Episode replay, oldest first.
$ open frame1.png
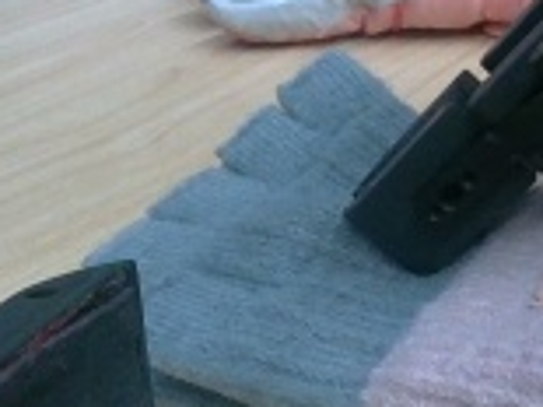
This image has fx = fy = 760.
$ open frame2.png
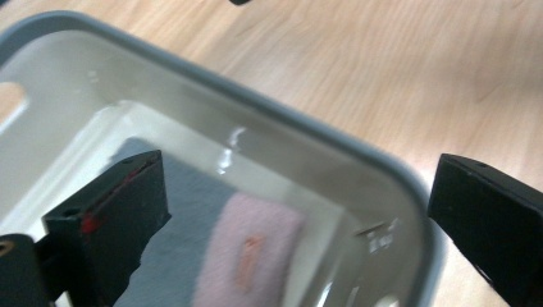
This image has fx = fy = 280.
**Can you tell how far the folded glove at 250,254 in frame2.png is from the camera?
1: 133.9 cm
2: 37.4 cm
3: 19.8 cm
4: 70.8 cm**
3

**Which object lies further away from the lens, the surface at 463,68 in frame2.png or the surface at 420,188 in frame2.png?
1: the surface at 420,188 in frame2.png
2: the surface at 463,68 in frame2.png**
2

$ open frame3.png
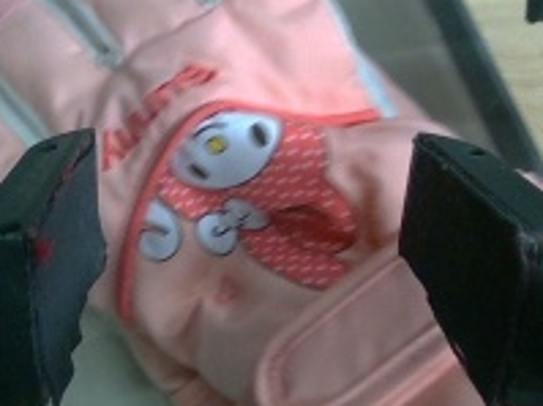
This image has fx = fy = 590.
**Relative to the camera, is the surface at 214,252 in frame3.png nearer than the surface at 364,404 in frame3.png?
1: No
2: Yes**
1

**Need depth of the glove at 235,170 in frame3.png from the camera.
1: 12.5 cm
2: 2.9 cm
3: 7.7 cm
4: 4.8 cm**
1

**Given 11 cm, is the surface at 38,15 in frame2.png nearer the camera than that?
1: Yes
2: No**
2

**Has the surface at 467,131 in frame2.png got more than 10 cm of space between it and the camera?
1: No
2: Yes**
2

